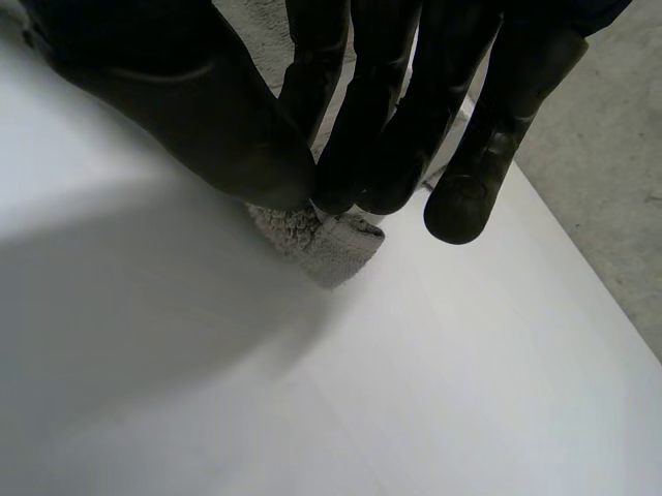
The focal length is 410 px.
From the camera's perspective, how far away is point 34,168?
13.8cm

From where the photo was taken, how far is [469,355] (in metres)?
0.255

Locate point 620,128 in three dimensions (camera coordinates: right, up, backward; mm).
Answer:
(376, 149, -519)

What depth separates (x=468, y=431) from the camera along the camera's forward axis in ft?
0.717

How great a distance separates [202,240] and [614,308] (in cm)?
58.7

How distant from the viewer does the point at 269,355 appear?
0.531 ft

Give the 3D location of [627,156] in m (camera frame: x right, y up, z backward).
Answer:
(0.389, 0.114, -0.523)

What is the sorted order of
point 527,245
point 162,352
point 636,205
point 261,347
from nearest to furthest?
point 162,352 → point 261,347 → point 527,245 → point 636,205

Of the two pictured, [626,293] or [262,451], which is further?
[626,293]

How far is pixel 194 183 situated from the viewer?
18.0 centimetres

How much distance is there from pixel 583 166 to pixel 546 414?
0.405m

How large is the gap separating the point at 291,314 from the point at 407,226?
0.136 metres

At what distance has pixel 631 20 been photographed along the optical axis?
0.483 meters

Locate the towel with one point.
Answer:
(326, 246)

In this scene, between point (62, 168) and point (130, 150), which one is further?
point (130, 150)

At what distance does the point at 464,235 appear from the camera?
10.9 centimetres

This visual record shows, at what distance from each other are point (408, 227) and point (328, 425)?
6.29 inches

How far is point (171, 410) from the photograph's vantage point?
128mm
